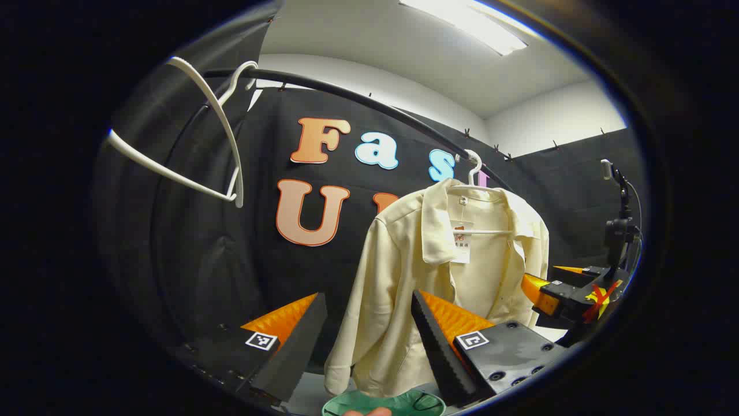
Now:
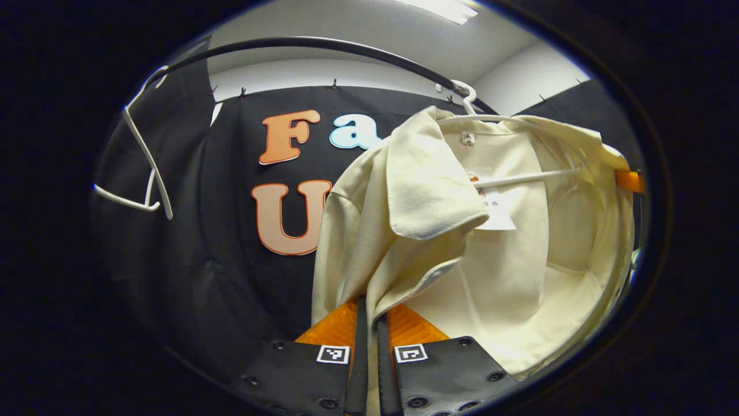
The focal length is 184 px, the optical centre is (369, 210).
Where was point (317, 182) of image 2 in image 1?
[338, 189]
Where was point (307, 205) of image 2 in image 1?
[325, 206]
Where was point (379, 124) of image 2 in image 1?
[398, 147]
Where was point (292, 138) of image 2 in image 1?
[323, 144]
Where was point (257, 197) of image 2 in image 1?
[282, 189]
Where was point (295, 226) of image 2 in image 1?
[310, 221]
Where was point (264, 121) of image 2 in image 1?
[300, 120]
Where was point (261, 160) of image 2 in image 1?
[292, 158]
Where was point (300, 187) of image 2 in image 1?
[322, 189]
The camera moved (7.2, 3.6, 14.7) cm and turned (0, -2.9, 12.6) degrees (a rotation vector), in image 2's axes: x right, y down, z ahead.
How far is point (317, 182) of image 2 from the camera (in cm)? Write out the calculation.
In image 1: (338, 189)
Lens distortion: small
With the camera's turn undone = (338, 189) rotated by (0, 2.9, -12.6) degrees = (344, 195)
Disparity in x = 344 - 317 = 27 px
Pixels from centre = 344 - 369 = -25 px
Depth = (focal length · move right - pixels from centre · move ahead) / disparity = (184 · 7.2 - (-25) · 14.7) / 27 = (1324.8 - (-367.5)) / 27 = 1692.3 / 27 = 62.7 cm
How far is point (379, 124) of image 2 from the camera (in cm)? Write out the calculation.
In image 1: (398, 147)
Lens distortion: too large to triangulate
Estimated depth ≈ 72.4 cm
